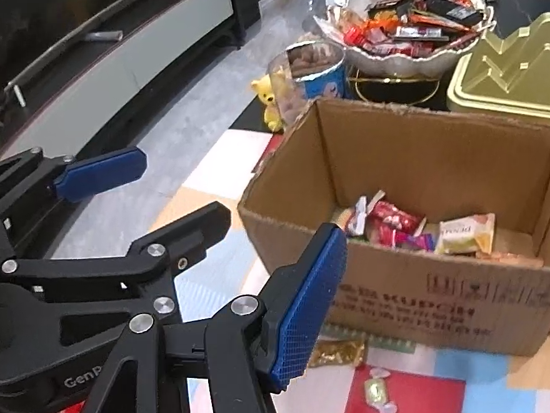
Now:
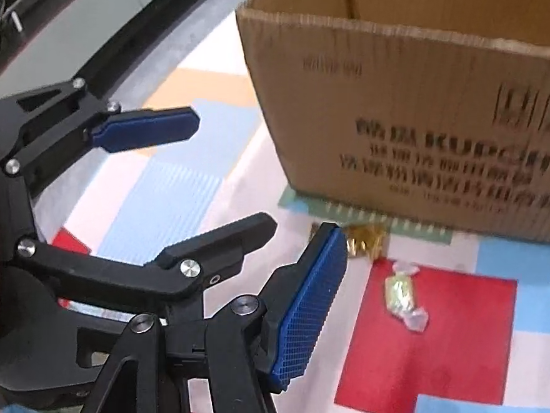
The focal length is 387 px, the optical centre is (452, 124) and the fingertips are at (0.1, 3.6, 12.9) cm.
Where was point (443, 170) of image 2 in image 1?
[400, 312]
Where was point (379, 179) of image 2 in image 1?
[355, 313]
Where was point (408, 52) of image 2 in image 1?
[361, 251]
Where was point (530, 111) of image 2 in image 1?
[452, 287]
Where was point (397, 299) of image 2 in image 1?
[374, 396]
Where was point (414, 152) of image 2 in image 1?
[377, 302]
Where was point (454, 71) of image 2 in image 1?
[395, 264]
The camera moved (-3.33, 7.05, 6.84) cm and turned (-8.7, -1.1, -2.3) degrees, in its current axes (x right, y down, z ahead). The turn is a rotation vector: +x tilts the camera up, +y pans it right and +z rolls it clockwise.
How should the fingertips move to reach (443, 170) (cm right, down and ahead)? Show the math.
In image 1: (400, 312)
Lens distortion: too large to triangulate
Depth: about 20.8 cm
Right of the camera = (x - centre x) * depth / focal length = (443 - 452) * 20.8 / 387 = -0.5 cm
Down from the camera = (y - centre y) * depth / focal length = (170 - 124) * 20.8 / 387 = 2.5 cm
Offset = (right, down, depth) - fingertips = (-0.5, 2.5, 20.8) - (0.1, 3.6, 12.9) = (-0.6, -1.1, 7.9) cm
Would the fingertips close on that exact spot? no
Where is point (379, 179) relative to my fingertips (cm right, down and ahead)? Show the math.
In image 1: (355, 313)
Lens distortion: too large to triangulate
Depth: about 22.8 cm
Right of the camera = (x - centre x) * depth / focal length = (379 - 452) * 22.8 / 387 = -4.3 cm
Down from the camera = (y - centre y) * depth / focal length = (179 - 124) * 22.8 / 387 = 3.2 cm
Offset = (right, down, depth) - fingertips = (-4.3, 3.2, 22.8) - (0.1, 3.6, 12.9) = (-4.4, -0.4, 9.9) cm
Would the fingertips close on that exact spot? no
